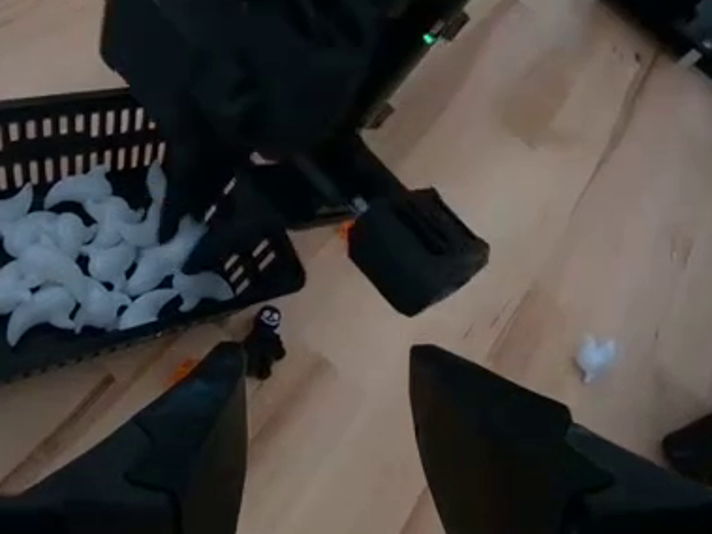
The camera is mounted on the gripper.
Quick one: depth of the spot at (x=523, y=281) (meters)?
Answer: About 0.391 m.
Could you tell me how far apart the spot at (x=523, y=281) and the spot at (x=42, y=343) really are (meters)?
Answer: ~0.278 m
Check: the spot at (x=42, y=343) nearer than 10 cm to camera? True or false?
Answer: false
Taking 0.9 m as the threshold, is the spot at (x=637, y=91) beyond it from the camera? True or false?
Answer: false
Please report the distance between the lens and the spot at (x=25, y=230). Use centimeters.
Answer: I'd estimate 25.0 cm.
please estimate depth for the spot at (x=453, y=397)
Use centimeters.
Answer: It's about 8.9 cm away.
